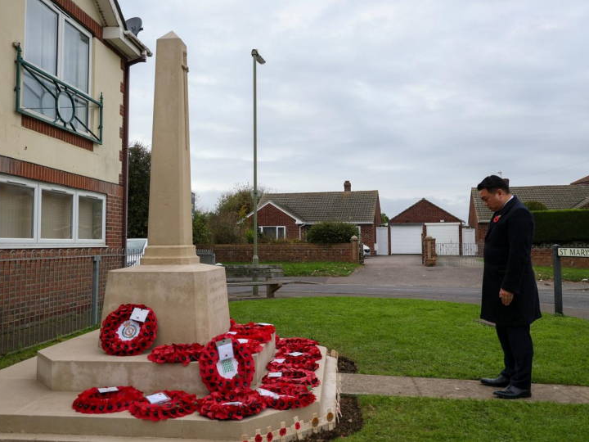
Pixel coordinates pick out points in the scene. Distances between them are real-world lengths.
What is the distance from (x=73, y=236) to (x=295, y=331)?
4.61 m

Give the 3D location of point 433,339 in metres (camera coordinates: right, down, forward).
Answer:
(1.95, 1.66, 6.82)

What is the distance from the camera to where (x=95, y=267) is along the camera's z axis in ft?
26.5

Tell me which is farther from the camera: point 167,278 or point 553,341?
point 553,341

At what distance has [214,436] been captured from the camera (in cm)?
341

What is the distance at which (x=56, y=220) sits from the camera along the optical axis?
8.51 meters

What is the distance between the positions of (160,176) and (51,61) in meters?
4.89

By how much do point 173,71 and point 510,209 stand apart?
3.61 m

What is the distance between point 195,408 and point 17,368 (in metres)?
2.35

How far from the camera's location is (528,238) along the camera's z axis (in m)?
4.42

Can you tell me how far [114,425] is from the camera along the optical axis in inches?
136

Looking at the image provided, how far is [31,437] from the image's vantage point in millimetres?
3404

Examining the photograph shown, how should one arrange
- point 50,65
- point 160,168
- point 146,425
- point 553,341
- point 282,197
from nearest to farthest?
point 146,425
point 160,168
point 553,341
point 50,65
point 282,197

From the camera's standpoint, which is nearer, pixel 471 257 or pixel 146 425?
pixel 146 425

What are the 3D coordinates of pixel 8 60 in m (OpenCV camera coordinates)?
(-4.21, -2.37, 7.06)

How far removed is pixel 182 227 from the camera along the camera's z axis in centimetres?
489

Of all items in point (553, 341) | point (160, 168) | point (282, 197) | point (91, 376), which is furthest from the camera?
point (282, 197)

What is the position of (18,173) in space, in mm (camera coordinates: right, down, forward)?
(-4131, -716, 7179)

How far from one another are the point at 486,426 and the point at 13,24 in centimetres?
798

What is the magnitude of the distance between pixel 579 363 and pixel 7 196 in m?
8.03

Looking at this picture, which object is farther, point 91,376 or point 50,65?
point 50,65

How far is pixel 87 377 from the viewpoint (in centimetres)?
407

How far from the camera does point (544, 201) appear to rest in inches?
1423
